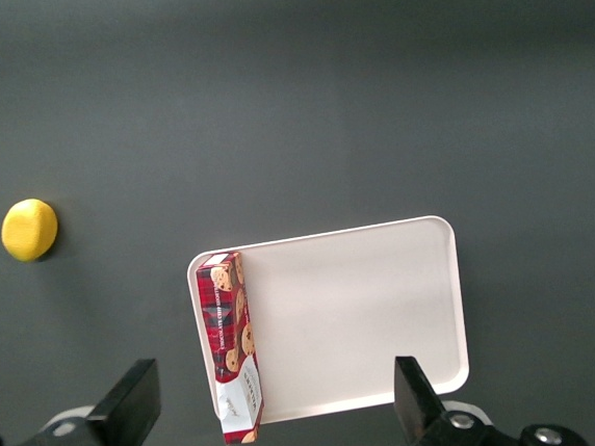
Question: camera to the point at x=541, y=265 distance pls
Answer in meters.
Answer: Roughly 0.564m

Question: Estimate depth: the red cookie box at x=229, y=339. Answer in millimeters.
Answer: Roughly 467mm

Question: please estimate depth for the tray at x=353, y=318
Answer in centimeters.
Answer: Roughly 55.7cm

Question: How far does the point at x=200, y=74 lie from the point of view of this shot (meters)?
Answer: Roughly 0.520m

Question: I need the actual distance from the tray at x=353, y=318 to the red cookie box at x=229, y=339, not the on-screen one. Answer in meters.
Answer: Roughly 0.180m

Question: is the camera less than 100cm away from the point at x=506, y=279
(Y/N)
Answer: Y

